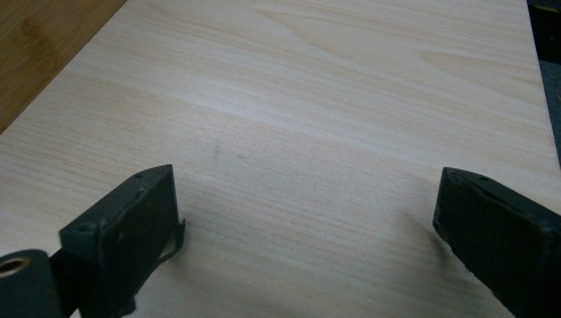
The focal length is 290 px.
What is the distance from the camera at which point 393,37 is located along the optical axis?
0.15 meters

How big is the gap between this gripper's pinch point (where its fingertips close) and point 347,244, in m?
0.03

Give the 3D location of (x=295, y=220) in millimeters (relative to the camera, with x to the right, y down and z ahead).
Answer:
(6, 22, 104)

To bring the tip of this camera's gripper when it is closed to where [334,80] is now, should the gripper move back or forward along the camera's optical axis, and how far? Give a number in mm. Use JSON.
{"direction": "forward", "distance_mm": 24}

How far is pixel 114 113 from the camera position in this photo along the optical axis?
0.406ft

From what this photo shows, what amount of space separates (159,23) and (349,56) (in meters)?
0.10

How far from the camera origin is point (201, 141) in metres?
0.12

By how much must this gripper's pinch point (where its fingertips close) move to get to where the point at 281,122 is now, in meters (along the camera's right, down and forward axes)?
(-0.008, -0.022, 0.012)

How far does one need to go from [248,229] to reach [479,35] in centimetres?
16.0

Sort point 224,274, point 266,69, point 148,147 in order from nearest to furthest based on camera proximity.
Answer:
point 224,274 < point 148,147 < point 266,69

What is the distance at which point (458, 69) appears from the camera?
14.2 centimetres

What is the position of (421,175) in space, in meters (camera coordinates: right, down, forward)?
(0.056, 0.007, 0.114)

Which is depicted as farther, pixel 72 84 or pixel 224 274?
pixel 72 84

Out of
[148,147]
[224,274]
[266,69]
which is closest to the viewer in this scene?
[224,274]

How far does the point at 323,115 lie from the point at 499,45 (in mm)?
109

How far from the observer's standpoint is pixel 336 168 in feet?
0.38

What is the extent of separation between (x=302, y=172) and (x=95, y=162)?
0.08 metres

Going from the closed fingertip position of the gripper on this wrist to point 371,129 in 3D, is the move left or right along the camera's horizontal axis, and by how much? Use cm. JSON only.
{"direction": "right", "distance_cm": 3.0}

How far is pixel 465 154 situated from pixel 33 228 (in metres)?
0.17

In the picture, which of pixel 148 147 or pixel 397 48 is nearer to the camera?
pixel 148 147

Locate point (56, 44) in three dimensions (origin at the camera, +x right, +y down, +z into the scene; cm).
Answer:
(-10.0, -5.1, 12.7)

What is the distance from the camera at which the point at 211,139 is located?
119mm

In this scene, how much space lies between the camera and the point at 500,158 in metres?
0.12

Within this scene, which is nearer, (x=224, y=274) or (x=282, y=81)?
(x=224, y=274)

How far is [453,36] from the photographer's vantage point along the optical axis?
154mm

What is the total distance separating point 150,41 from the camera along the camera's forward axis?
145 mm
